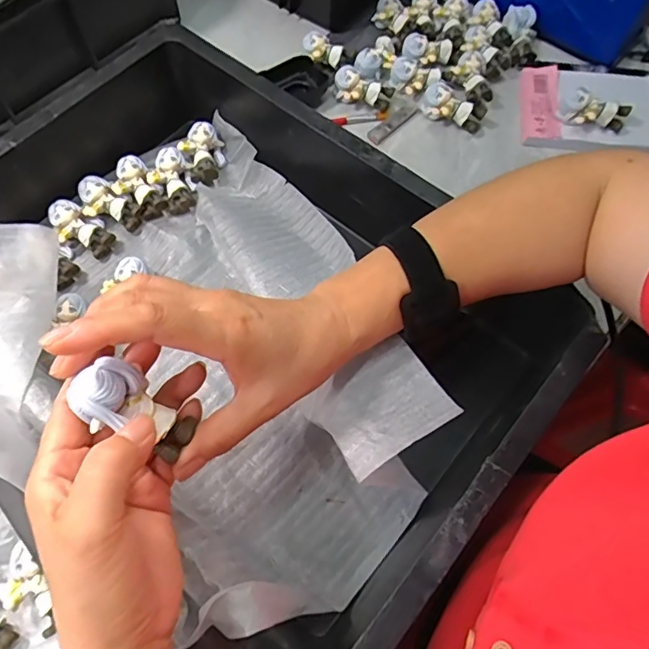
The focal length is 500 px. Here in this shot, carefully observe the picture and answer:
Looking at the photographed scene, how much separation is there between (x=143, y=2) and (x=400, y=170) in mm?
354

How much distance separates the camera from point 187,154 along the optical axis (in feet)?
1.610

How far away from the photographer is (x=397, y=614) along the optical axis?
266mm

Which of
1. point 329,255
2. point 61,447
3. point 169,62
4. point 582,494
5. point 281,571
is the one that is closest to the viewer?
point 61,447

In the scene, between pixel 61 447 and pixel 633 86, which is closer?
pixel 61 447

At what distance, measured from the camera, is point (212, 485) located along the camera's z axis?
0.366 metres

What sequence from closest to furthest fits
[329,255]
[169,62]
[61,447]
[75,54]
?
[61,447] < [329,255] < [169,62] < [75,54]

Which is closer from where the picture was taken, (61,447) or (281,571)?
(61,447)

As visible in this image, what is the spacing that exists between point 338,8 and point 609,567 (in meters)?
0.575

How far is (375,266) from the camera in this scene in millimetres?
313

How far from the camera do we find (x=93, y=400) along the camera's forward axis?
21.7 centimetres

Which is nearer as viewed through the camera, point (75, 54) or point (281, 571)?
point (281, 571)

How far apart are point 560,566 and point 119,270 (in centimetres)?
37.5

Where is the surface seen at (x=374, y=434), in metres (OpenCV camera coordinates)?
(0.029, 0.064, 0.293)

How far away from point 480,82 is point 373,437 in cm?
41.5

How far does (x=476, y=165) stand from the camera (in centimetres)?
52.2

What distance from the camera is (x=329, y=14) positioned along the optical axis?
1.864 ft

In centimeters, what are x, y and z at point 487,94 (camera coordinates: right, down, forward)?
(16.5, -23.4, 52.8)

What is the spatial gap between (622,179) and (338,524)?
11.43 inches

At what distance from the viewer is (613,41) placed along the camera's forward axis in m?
0.548

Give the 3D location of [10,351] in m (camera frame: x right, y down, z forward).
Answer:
(-0.204, 0.018, 0.317)

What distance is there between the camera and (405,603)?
0.268m

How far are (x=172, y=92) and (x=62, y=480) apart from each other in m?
0.403
